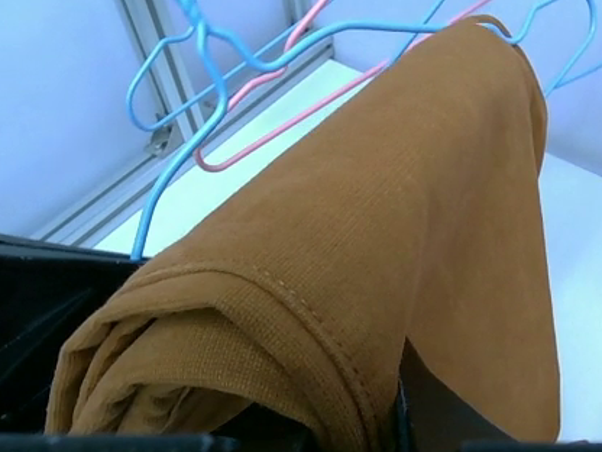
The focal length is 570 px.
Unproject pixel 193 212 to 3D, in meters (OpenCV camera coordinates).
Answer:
(-0.133, -0.016, 0.740)

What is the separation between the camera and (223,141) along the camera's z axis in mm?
828

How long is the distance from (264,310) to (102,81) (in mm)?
705

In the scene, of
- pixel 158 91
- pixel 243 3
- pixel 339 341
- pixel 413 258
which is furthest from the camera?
pixel 243 3

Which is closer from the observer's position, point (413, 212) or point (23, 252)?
point (413, 212)

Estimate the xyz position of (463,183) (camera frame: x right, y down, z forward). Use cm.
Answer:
(4.6, -1.2, 15.7)

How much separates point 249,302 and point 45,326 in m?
0.121

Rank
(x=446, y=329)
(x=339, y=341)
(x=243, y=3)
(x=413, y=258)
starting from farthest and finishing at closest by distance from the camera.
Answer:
(x=243, y=3) > (x=446, y=329) > (x=413, y=258) > (x=339, y=341)

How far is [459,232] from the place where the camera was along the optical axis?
0.524 ft

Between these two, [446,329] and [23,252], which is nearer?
[446,329]

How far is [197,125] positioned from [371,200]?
2.260 ft

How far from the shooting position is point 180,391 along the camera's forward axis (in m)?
0.097

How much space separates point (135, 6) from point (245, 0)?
0.791 ft

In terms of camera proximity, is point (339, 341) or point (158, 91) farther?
point (158, 91)

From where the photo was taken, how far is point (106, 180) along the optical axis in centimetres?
75.4

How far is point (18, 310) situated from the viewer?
0.179m

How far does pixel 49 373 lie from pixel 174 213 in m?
0.567

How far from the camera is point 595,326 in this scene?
21.35 inches

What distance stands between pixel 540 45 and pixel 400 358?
2.206 feet

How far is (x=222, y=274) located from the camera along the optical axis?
0.309ft

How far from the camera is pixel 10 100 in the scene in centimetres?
66.3

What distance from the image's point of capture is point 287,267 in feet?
0.315

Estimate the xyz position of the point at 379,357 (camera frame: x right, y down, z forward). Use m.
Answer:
(0.014, 0.023, 0.097)
